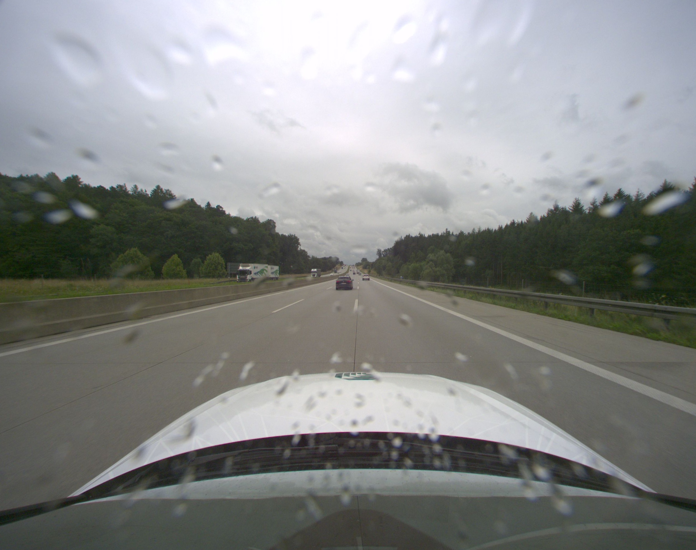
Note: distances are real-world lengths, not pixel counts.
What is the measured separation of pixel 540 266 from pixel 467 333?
89226 mm

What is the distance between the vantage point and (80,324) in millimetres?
8044

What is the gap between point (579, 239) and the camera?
71.3m

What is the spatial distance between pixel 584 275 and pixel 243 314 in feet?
269

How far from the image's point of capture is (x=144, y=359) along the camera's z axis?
16.0 feet

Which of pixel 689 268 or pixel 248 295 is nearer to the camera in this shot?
pixel 248 295

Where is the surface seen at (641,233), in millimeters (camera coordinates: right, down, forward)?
(65245, -8997, 58909)

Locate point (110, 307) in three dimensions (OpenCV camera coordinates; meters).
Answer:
(-8.47, 1.19, 9.10)

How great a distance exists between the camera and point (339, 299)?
16.3m

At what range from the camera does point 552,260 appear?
257 feet

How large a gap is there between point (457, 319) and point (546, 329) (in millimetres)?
2454

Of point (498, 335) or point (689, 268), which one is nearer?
point (498, 335)

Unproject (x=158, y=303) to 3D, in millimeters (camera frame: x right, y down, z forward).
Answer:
(-8452, 1266, 11306)

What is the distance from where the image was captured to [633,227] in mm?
63250

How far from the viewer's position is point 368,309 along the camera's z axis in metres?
11.7

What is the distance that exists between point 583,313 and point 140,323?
14.7 m

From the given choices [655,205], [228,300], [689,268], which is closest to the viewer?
[228,300]

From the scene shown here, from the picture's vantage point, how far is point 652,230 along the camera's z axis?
5867 centimetres

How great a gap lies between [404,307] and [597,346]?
7.28 meters

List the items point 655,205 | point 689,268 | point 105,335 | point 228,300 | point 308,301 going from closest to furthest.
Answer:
point 105,335 < point 308,301 < point 228,300 < point 689,268 < point 655,205

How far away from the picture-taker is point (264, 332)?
23.2 ft

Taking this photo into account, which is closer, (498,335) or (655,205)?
(498,335)

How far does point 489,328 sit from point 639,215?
305 ft
